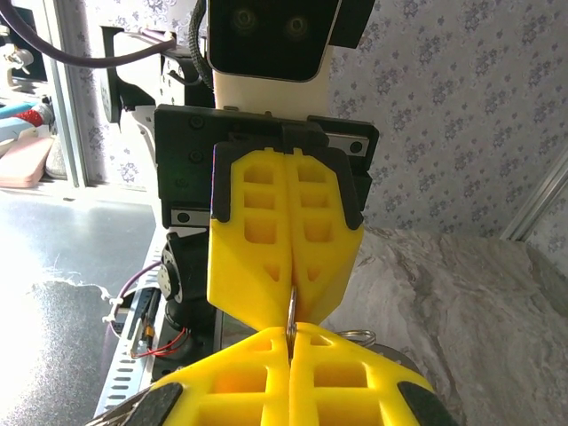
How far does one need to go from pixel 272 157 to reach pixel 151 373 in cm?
39.3

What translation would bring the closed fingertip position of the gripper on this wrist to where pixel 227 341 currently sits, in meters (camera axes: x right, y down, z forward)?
(-0.080, 0.140, 0.380)

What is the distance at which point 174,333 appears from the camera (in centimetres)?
45.4

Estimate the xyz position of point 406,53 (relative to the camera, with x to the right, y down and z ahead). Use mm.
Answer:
(214, -283, 610)

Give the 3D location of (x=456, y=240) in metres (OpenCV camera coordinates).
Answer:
(0.387, 0.062, 0.779)

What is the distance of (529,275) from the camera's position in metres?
0.72

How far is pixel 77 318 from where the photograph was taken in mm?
456

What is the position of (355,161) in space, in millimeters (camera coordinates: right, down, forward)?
(35, -26, 171)

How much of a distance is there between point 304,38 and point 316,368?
0.354ft

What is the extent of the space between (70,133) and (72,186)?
0.363 ft

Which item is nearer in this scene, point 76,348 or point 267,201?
point 267,201

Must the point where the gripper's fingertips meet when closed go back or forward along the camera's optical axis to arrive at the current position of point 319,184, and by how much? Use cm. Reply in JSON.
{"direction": "forward", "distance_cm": 3.2}

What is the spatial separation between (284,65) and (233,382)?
109 millimetres

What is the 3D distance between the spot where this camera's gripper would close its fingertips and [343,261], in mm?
30

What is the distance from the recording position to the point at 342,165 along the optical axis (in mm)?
133

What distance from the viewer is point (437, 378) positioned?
0.48 metres

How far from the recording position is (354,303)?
0.57 meters

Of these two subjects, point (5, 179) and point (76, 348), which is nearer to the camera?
point (76, 348)

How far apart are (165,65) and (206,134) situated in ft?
0.61

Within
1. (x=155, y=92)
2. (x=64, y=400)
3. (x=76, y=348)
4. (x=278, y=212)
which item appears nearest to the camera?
(x=278, y=212)

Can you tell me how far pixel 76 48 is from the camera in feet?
1.83

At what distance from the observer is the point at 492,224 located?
0.87 meters

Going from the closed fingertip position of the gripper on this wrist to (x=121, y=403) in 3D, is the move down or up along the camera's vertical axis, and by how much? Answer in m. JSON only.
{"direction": "down", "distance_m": 0.178}

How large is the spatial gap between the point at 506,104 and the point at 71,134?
82.7 cm

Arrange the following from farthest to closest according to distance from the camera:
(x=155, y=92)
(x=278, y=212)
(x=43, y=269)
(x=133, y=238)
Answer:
(x=133, y=238) → (x=43, y=269) → (x=155, y=92) → (x=278, y=212)

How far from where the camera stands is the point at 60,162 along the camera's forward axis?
0.68 m

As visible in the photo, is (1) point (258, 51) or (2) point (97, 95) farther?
(2) point (97, 95)
